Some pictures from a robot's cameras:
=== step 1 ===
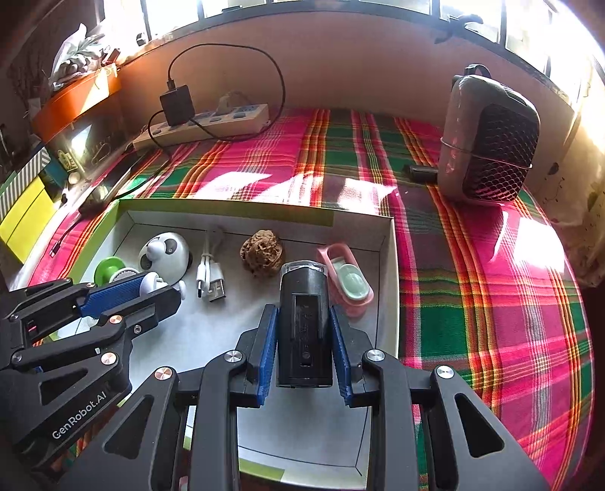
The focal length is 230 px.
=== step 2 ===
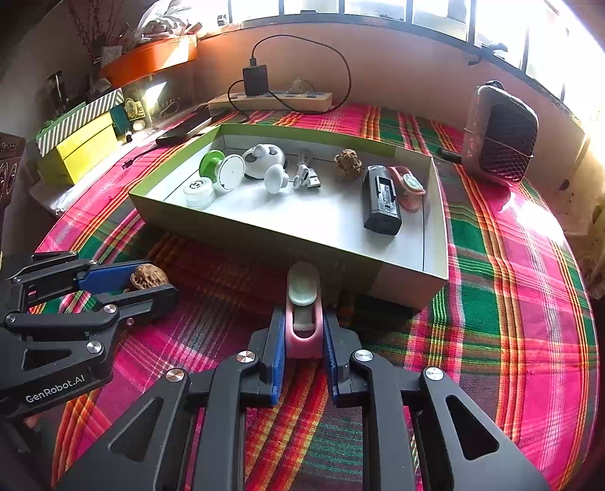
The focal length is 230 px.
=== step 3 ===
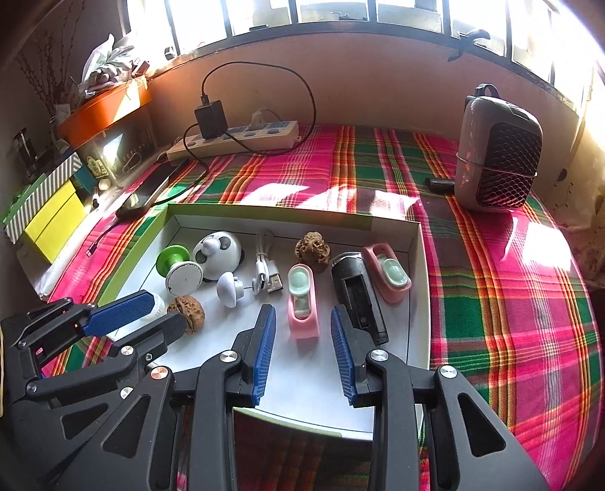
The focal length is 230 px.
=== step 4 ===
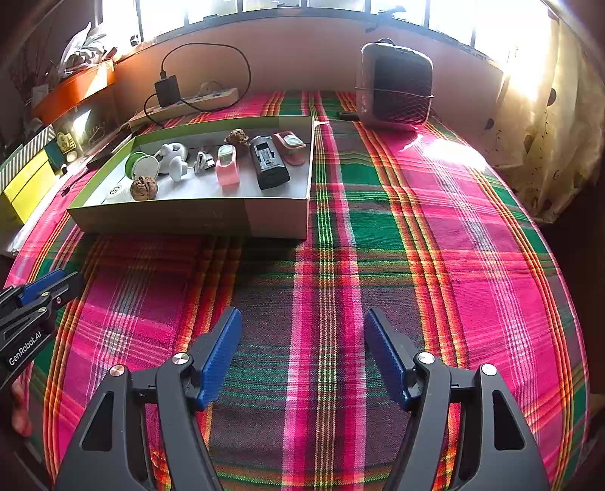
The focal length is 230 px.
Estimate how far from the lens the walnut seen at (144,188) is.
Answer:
0.17 m
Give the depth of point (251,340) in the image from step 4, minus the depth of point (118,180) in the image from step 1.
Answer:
-0.13 m
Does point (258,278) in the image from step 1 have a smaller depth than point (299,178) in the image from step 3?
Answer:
yes
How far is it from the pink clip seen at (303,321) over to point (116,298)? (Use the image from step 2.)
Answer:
0.10 m
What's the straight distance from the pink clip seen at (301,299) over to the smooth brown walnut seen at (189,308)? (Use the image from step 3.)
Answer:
0.08 m
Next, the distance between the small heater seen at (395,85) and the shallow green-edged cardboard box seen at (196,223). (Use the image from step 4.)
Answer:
0.29 m
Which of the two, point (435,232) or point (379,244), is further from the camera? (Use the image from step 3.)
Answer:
point (435,232)
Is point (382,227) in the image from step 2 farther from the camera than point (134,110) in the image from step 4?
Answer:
no
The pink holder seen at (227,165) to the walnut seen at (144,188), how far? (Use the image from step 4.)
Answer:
0.08 m
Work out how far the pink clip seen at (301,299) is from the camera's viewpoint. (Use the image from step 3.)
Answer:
0.14 m
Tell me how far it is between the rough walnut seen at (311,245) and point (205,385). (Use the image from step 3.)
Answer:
0.12 m
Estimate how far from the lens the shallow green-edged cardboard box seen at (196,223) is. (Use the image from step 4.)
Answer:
0.15 m
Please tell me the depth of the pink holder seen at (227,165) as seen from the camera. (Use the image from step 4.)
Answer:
0.18 m
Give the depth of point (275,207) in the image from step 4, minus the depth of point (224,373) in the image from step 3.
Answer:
0.07 m
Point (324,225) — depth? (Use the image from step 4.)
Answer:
0.17 m
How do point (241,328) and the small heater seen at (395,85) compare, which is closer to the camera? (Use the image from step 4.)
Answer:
point (241,328)
